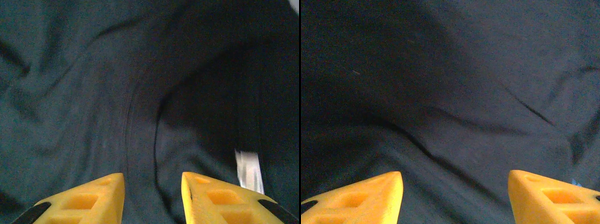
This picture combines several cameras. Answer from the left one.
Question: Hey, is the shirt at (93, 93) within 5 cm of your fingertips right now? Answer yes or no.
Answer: No

